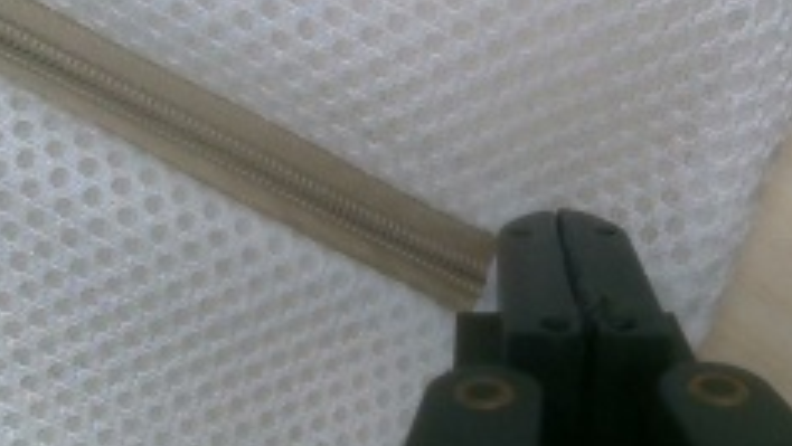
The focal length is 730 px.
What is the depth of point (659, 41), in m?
0.10
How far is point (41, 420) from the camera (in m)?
0.12
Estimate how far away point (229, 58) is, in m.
0.11
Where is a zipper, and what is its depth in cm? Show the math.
Location: (166, 115)
Edge pixels: (104, 127), (140, 58)
Size in the image = sqrt((140 - 104)**2 + (127 - 58)**2) = 78 px
Physical size ~ 1.2 cm
Depth = focal length * physical size / size in the image = 730 * 1.2 / 78 = 11.2 cm
